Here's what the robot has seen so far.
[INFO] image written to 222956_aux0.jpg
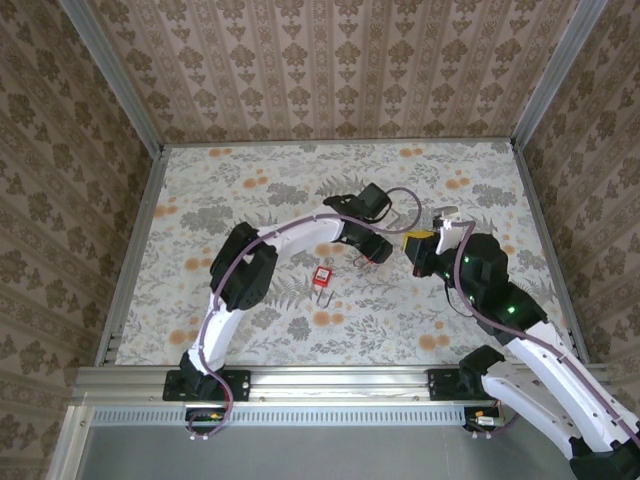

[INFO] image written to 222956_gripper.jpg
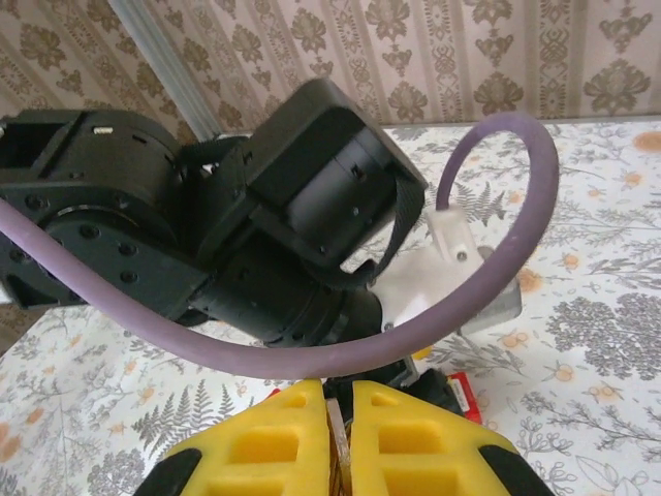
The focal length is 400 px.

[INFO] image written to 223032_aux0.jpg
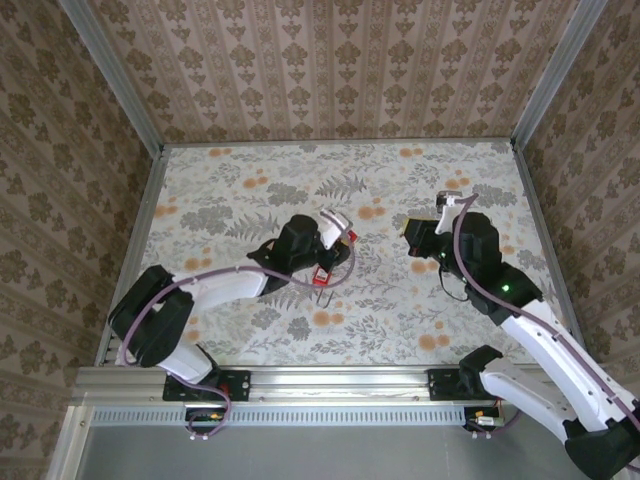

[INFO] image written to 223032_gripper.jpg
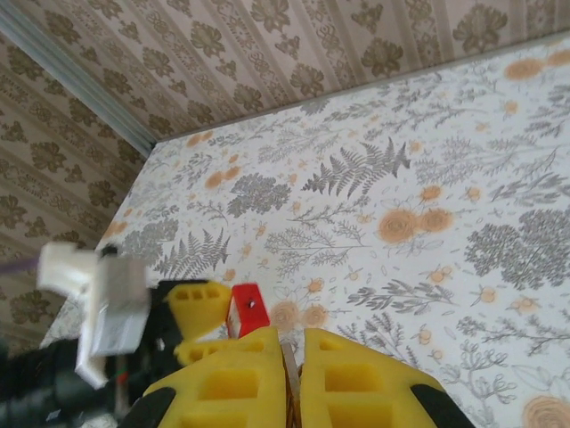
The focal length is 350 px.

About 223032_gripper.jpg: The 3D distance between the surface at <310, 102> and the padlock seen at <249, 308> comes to 486 mm.
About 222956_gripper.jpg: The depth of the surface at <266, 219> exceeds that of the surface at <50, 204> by 31 mm.
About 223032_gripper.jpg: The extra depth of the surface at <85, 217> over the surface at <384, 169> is 333 mm.
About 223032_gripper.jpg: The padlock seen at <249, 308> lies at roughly 253 mm from the camera.
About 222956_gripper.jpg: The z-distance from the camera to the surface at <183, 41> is 791 mm.
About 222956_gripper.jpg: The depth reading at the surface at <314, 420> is 72 mm.
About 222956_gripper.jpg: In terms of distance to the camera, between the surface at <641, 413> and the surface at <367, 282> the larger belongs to the surface at <641, 413>.
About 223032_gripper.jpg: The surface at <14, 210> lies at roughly 681 mm from the camera.
